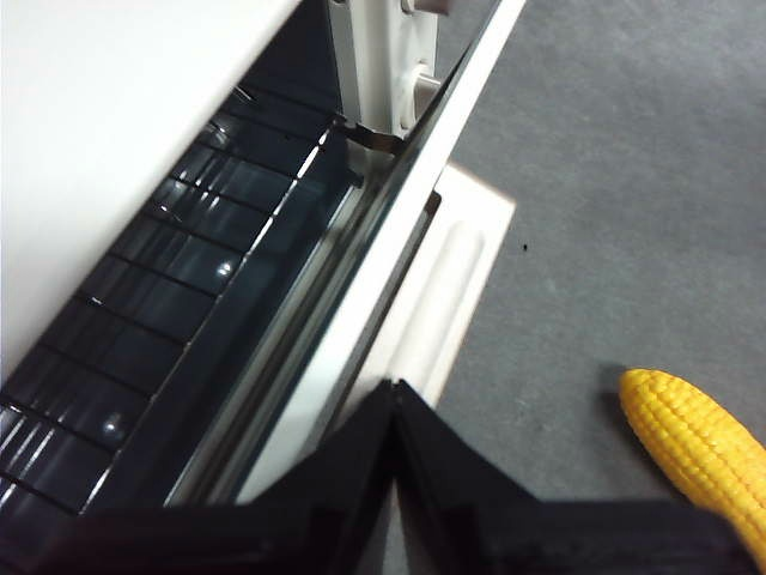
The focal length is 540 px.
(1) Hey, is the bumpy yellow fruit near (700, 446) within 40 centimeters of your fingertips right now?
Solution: Yes.
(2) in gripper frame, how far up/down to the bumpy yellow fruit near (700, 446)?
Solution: 9.2 centimeters down.
